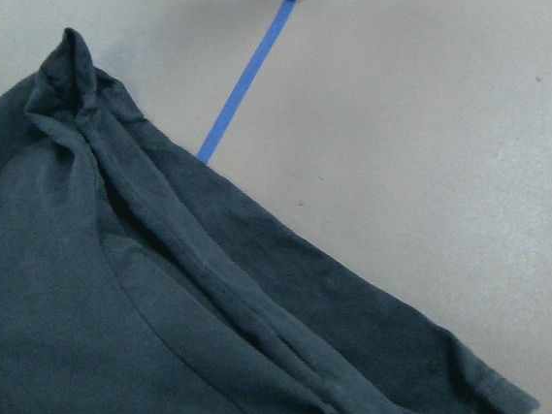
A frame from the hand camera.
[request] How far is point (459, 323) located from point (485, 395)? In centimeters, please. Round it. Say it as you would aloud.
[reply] Four centimetres
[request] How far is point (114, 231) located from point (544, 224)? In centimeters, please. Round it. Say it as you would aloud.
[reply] Twenty-four centimetres
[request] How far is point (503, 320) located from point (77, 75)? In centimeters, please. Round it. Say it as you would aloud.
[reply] Thirty centimetres
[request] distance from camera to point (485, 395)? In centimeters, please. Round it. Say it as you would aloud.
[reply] Twenty-one centimetres
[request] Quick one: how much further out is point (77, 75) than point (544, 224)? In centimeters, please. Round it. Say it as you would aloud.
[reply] Five centimetres
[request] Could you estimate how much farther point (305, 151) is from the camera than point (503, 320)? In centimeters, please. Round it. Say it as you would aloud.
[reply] Five centimetres
